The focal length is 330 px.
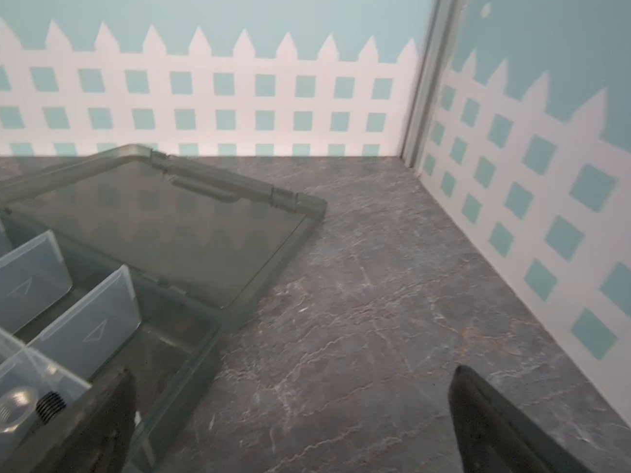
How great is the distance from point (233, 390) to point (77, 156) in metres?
0.400

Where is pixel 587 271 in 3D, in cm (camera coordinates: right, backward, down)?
(23.1, -30.1, 2.6)

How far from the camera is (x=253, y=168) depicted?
0.447 m

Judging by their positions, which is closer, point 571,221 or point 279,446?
point 279,446

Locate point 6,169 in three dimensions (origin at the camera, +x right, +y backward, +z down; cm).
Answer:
(-39.6, -38.1, -8.0)

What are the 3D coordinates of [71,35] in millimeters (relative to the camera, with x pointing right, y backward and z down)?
(-317, -378, -245)

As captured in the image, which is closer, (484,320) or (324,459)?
(324,459)

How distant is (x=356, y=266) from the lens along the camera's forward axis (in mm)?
319

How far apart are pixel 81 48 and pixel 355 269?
44.0 cm

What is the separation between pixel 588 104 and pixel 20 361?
1.405 ft

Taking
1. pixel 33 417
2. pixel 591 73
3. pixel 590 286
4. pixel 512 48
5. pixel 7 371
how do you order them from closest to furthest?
pixel 7 371 < pixel 33 417 < pixel 591 73 < pixel 590 286 < pixel 512 48

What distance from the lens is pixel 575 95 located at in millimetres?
293

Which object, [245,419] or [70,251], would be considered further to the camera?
[70,251]

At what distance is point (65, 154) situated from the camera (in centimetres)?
46.1

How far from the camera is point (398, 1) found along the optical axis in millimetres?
431

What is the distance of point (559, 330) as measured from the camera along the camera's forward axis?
0.335 metres

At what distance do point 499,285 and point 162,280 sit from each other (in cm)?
30.4

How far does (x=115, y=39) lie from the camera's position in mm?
391

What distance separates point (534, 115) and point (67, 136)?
0.600 m

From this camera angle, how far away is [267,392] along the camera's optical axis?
0.719 ft

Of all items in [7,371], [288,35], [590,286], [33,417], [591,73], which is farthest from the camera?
[288,35]

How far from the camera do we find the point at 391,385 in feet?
0.768

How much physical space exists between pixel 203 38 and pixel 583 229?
0.468 metres
